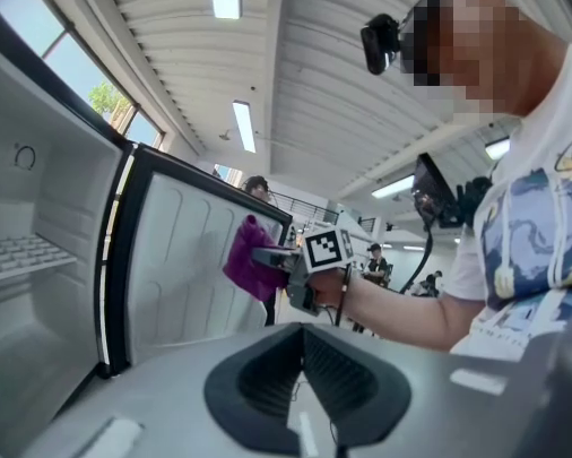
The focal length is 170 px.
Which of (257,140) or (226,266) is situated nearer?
(226,266)

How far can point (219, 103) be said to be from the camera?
2185 mm

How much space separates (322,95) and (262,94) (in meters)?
0.77

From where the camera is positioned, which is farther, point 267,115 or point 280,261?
point 267,115

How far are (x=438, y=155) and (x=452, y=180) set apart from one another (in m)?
0.64

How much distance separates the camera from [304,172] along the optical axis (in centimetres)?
377.8

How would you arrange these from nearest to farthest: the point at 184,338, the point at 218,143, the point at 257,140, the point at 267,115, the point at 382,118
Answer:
the point at 184,338 → the point at 382,118 → the point at 267,115 → the point at 257,140 → the point at 218,143

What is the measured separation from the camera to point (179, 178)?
0.27 meters

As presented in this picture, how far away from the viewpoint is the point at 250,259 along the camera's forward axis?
0.33 meters

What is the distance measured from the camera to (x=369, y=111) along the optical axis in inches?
62.62

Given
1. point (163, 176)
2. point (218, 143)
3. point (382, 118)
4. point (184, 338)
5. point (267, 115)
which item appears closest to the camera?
point (163, 176)

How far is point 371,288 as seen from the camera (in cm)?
25.9

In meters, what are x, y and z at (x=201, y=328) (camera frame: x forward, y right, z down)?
(0.335, -0.198, 0.225)

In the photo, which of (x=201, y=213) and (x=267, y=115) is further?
(x=267, y=115)

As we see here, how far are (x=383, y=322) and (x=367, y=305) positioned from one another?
1.61 inches

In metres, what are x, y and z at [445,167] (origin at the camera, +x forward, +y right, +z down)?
(1.705, 2.175, -0.893)

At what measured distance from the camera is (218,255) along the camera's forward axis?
1.176 feet

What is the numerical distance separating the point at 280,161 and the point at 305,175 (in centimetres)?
69.9

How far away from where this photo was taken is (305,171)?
145.43 inches

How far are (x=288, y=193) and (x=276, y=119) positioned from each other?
7.198 ft

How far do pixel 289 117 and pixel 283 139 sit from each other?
0.62 metres

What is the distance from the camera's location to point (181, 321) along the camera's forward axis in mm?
300

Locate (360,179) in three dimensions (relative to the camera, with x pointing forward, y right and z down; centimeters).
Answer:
(311.2, 144.9, -100.5)
